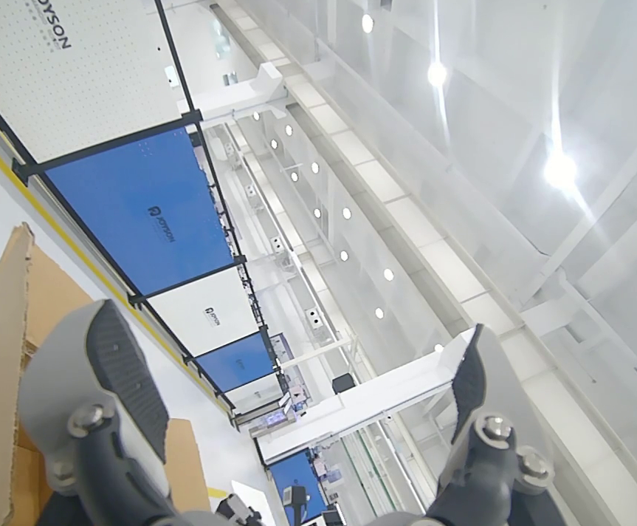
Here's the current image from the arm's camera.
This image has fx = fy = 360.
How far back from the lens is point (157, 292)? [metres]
Its depth is about 3.291 m.
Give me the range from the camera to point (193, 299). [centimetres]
Somewhere near 355.9 cm.
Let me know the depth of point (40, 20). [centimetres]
I'd say 171.5 cm.
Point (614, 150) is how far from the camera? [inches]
144.0 in, roughly.
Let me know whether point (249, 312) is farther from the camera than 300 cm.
Yes
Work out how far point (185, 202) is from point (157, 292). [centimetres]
Around 104.5 cm, point to point.
